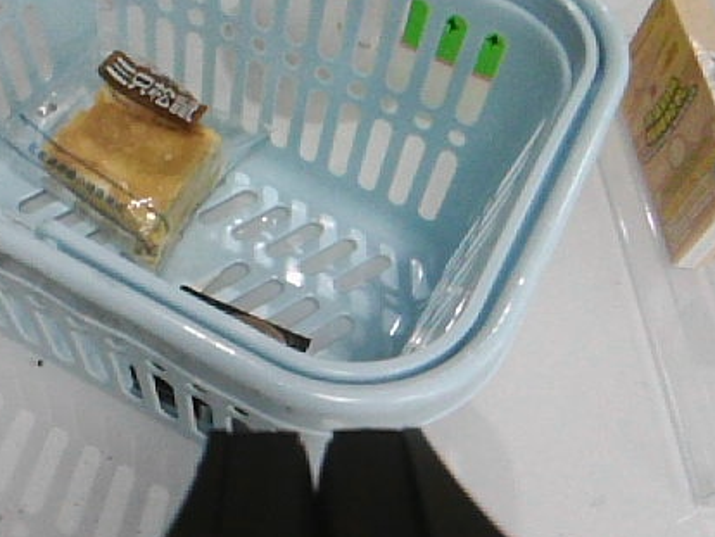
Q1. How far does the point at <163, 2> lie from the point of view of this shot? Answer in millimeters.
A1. 449mm

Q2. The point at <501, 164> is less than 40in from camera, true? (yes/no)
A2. yes

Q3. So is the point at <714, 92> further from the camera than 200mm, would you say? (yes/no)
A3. yes

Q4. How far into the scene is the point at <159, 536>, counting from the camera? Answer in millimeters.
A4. 391mm

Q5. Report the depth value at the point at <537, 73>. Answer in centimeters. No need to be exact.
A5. 37cm

